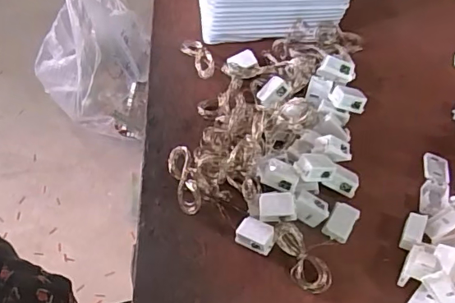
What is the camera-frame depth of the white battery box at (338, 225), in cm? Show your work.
Edge pixels: (350, 205), (331, 239)
Physical span parallel to the image plane ≈ 2.9 cm
Span in the image = √((350 − 331)² + (239 − 205)²) = 39 px
Focal length ≈ 470 px
Distance from the camera = focal length × physical span ÷ span in the image = 470 × 2.9 ÷ 39 = 34.9 cm
